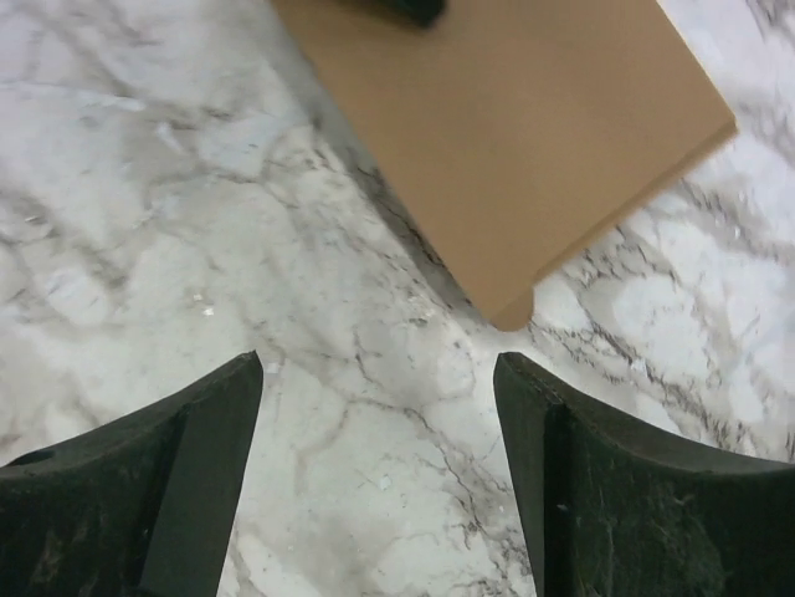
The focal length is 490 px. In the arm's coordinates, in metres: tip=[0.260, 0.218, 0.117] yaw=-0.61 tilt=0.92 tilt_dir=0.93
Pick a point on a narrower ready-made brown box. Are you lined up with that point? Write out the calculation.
Narrower ready-made brown box: pixel (519, 123)
Going straight down, the gripper lands at: (372, 344)
Gap right in the picture ≈ 0.066 m
Gap up in the picture ≈ 0.101 m
Picture right, in the arm's axes = (cos(yaw), sin(yaw)) = (cos(-0.61), sin(-0.61)) = (0.820, -0.573)
Picture up, in the arm's axes = (-sin(yaw), cos(yaw)) = (0.573, 0.820)
Move = gap right × picture right + gap up × picture up = 0.066 × (0.820, -0.573) + 0.101 × (0.573, 0.820) = (0.112, 0.045) m
Goal = tip + move = (0.260, 0.218) + (0.112, 0.045) = (0.372, 0.263) m
Distance to move = √(0.112² + 0.045²) = 0.121 m
Lined up (within 0.02 m)? 0.121 ≥ 0.02, so no
